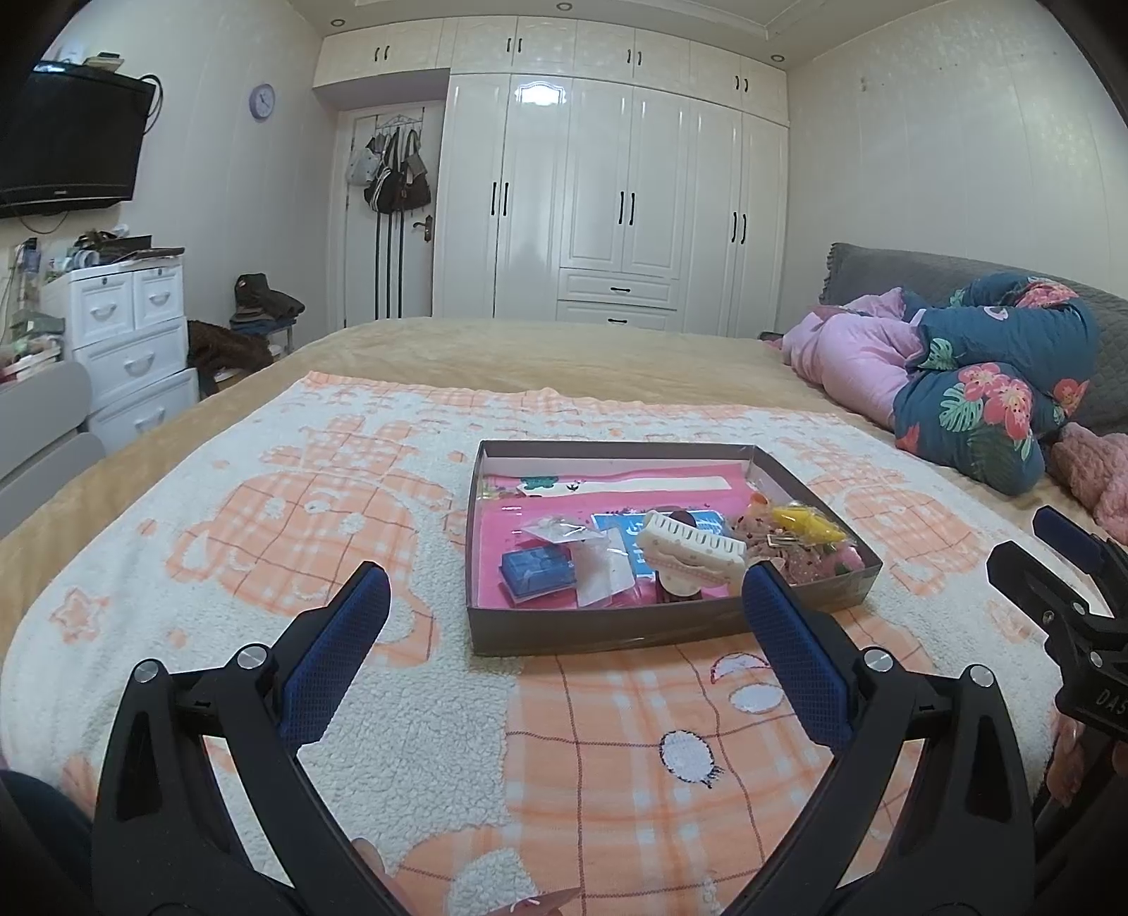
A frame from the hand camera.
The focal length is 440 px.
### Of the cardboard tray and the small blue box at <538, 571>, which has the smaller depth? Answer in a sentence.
That would be the cardboard tray.

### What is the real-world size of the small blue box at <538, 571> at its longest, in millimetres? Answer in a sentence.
I'd guess 45 mm.

